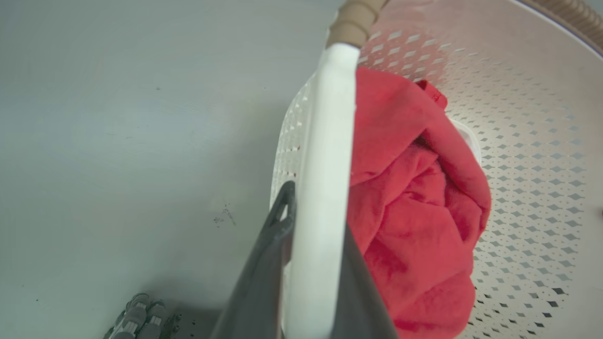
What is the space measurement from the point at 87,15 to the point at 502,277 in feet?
1.808

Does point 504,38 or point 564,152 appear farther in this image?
point 564,152

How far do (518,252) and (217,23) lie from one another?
0.444 m

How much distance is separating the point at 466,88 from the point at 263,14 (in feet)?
0.923

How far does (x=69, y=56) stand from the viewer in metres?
0.297

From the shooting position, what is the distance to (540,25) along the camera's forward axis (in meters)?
0.136

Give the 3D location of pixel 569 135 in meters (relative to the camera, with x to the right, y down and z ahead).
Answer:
(0.224, -0.029, 0.201)

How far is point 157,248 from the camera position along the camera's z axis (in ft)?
1.071

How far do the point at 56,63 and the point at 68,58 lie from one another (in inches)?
0.58

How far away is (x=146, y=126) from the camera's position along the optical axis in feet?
1.063

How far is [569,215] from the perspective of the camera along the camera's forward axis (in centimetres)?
21.1

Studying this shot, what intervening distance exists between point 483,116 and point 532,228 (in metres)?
0.118

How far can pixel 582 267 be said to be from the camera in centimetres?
19.9

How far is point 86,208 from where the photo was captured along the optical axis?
29.9 centimetres

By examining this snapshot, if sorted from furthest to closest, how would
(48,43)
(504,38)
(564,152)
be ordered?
(48,43) > (564,152) > (504,38)

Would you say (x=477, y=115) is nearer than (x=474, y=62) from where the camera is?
No

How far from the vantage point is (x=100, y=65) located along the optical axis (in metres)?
0.309

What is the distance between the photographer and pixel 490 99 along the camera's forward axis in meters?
0.222

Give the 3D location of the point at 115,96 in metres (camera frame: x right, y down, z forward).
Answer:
(-0.231, -0.091, 0.315)

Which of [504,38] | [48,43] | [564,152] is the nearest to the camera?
[504,38]

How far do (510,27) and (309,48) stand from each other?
0.278 m

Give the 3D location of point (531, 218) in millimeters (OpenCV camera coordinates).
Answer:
(222, 47, 232)

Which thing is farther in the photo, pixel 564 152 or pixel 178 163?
pixel 178 163
